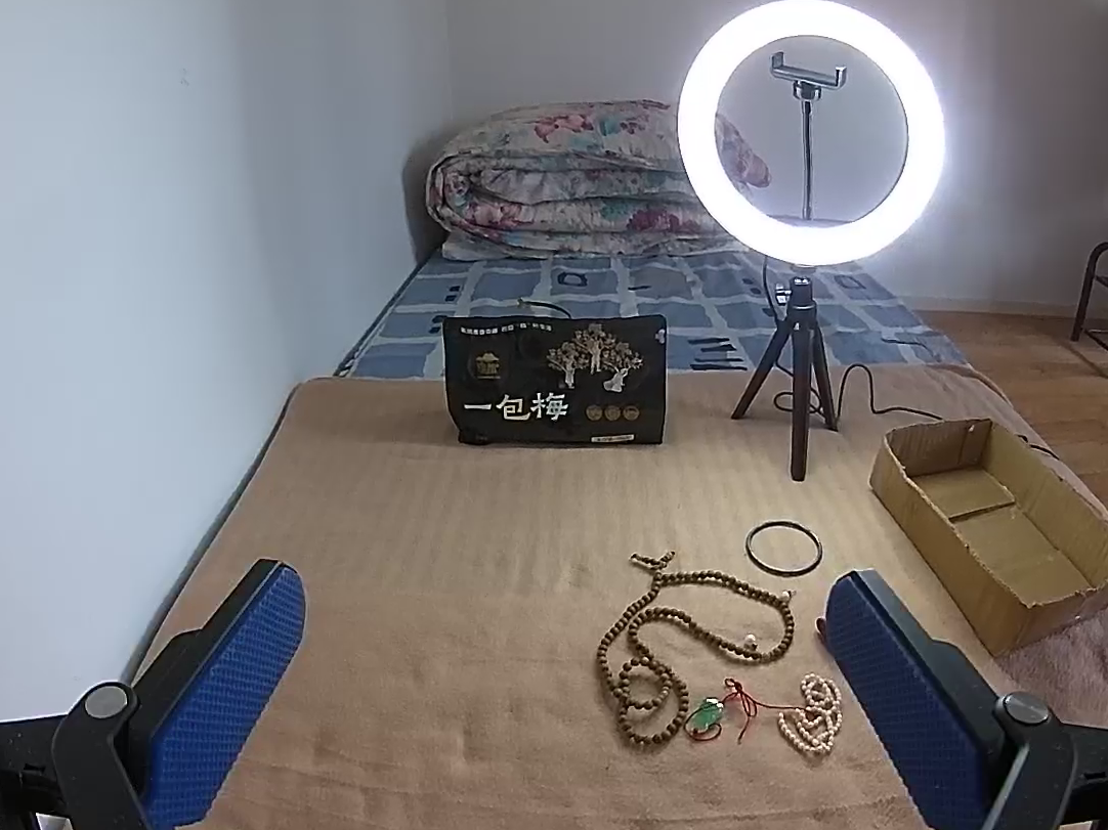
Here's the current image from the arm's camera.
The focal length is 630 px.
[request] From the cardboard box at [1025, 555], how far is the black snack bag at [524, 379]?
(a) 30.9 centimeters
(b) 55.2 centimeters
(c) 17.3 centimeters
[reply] b
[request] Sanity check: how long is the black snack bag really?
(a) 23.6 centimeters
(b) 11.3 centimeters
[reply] a
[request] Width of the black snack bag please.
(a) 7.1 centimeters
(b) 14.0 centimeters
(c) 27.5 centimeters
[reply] b
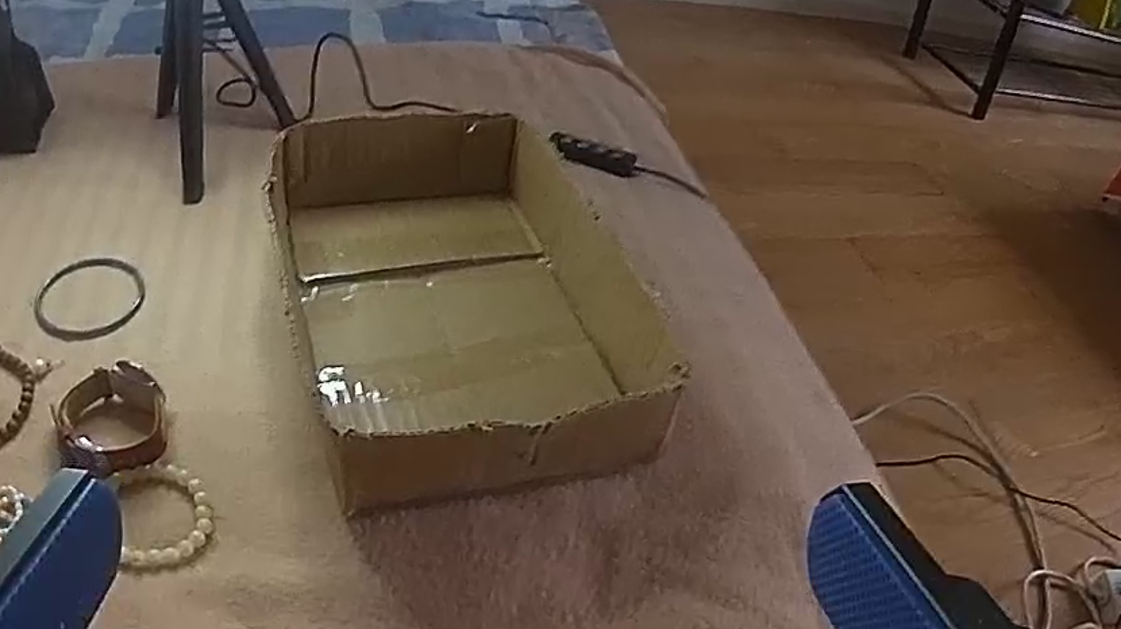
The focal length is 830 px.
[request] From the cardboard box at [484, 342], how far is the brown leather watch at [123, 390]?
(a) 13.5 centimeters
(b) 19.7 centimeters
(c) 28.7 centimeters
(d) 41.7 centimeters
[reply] b
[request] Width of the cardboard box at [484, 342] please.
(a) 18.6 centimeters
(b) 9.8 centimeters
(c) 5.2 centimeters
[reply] a
